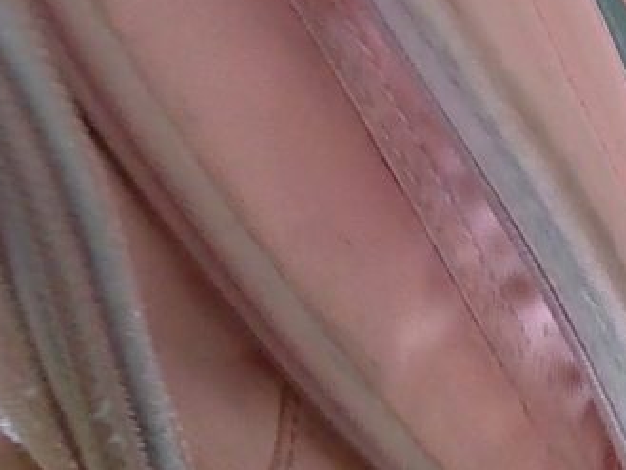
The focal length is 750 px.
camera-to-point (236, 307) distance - 3.5 inches
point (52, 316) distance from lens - 3.1 inches
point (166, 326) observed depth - 3.4 inches
